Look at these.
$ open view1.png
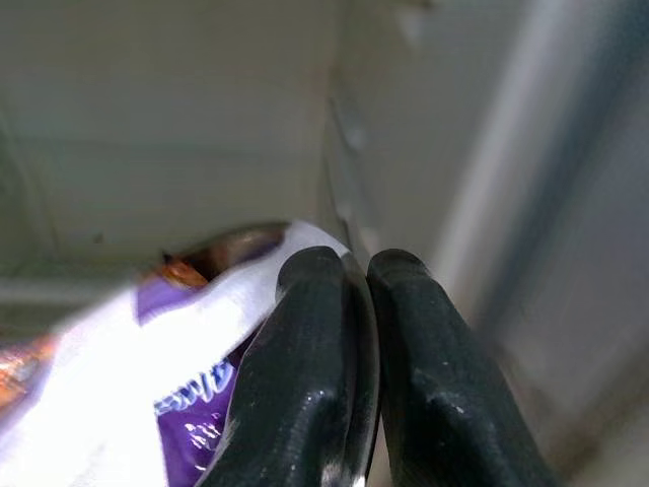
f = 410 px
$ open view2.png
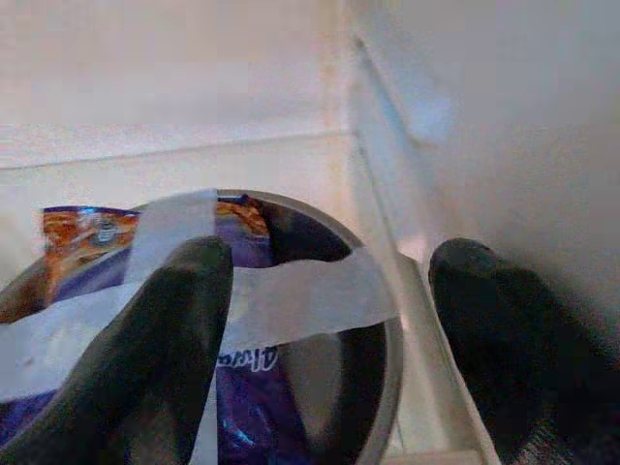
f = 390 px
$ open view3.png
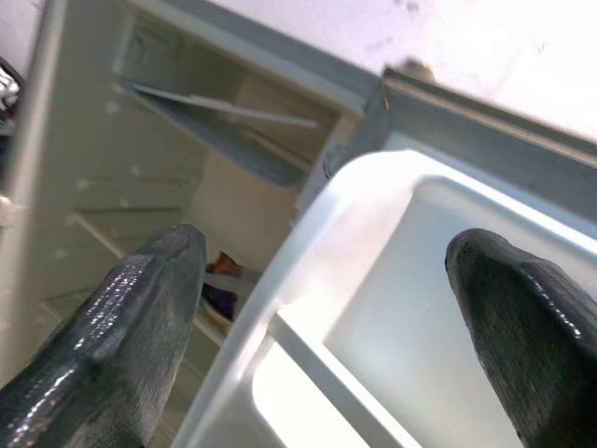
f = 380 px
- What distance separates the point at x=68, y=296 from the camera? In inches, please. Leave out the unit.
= 25.7
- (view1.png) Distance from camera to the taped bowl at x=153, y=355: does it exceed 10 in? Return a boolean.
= false
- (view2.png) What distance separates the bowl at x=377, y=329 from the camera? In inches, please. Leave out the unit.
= 5.9
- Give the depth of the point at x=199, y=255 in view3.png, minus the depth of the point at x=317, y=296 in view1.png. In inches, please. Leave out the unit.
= 0.9
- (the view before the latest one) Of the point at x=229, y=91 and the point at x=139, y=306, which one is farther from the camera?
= point at x=229, y=91
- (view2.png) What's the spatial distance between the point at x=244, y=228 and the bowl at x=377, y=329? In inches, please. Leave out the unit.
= 3.2
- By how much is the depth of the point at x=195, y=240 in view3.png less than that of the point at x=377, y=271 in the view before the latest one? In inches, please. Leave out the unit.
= 2.9
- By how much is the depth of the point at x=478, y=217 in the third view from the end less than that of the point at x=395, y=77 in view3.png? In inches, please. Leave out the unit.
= 3.6
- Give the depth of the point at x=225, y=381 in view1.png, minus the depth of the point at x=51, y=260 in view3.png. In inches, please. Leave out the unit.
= -18.8
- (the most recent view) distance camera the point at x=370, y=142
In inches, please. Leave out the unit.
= 9.5
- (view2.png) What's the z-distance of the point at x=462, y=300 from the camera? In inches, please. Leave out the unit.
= 3.2
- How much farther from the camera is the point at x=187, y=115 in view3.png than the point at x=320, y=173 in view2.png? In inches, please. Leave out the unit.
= 7.1
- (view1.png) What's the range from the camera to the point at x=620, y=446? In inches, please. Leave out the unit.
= 4.2
